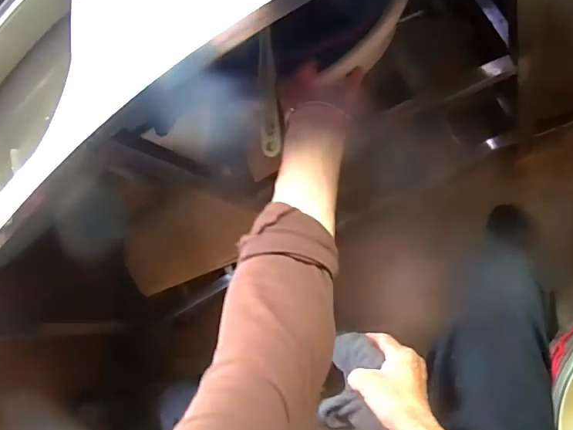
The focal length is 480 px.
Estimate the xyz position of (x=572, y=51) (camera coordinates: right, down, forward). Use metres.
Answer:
(0.556, -0.359, 0.801)

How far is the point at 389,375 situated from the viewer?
447 millimetres

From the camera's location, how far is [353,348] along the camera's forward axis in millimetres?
495

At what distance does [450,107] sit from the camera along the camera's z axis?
90.5 cm

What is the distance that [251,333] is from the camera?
312mm

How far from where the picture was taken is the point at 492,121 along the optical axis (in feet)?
2.834

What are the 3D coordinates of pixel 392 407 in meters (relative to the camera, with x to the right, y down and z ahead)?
(0.099, 0.184, 0.422)

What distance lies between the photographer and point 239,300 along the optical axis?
350 mm

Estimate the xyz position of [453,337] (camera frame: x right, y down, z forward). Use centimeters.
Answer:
(16.7, 12.2, 44.5)

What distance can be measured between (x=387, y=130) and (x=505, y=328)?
2.112 feet

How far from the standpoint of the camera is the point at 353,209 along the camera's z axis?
40.03 inches

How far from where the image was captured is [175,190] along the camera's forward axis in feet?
3.502

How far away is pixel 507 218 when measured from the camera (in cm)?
86.9
